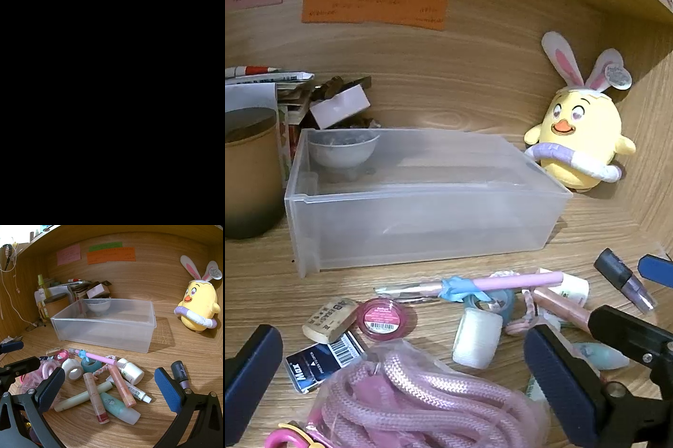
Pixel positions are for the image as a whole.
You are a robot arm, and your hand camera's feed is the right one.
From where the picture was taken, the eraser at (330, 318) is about 0.176 m away.
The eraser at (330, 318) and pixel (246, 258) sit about 0.118 m from each other.
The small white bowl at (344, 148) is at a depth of 0.327 m.
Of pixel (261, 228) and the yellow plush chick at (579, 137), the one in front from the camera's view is pixel (261, 228).
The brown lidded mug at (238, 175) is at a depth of 0.199 m.
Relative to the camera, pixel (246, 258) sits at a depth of 0.219 m.
